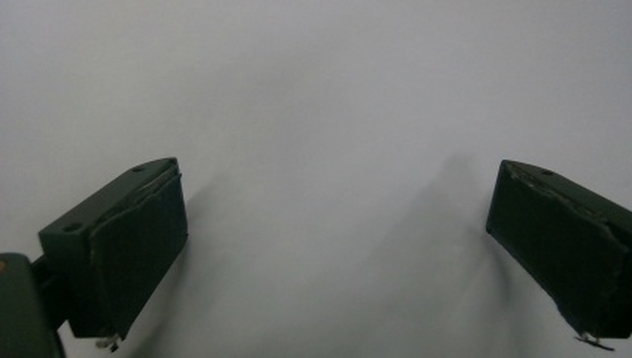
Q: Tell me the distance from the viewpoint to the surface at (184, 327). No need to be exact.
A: 4 in
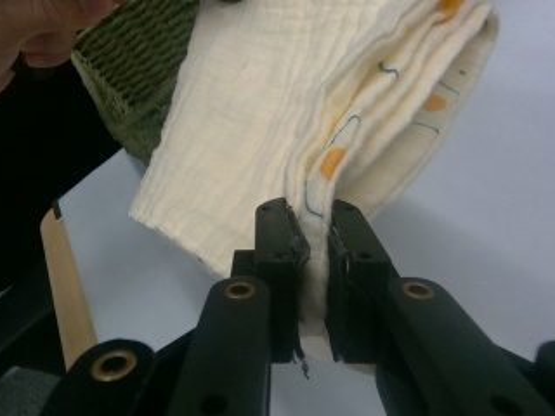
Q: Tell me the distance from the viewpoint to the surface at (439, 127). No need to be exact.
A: 5 in
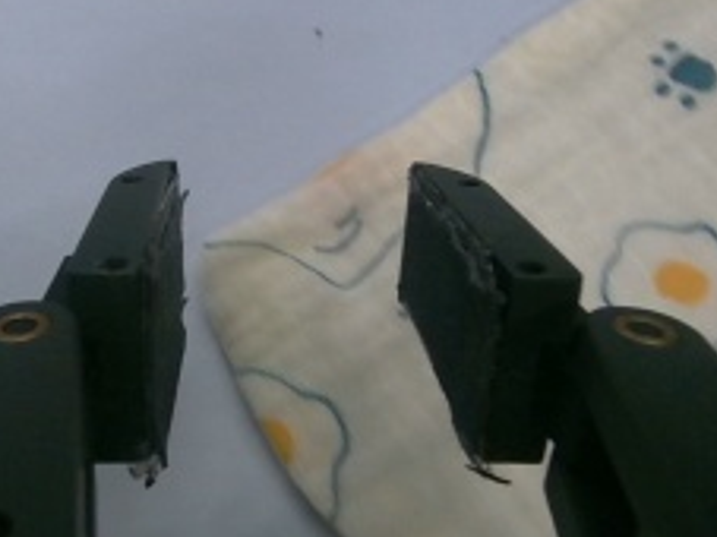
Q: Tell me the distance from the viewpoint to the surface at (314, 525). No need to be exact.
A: 5 in
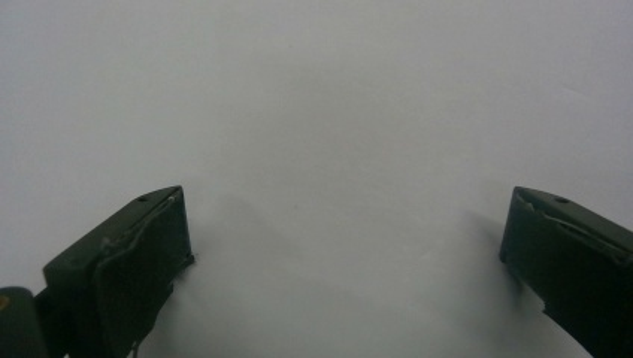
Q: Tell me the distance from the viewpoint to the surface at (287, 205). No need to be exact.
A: 4 in
